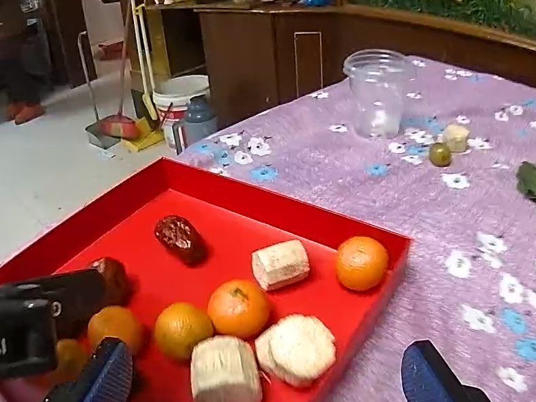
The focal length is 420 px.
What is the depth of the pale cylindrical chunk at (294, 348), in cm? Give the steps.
Actual size: about 3.7 cm
Edges: (271, 325), (322, 376)
Size in pixels = sqrt((322 - 271)^2 + (376 - 325)^2) = 72 px
Depth = focal length * actual size / size in pixels = 420 * 3.7 / 72 = 21.6 cm
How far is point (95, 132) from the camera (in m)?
2.237
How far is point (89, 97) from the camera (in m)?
3.025
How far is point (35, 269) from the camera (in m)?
0.290
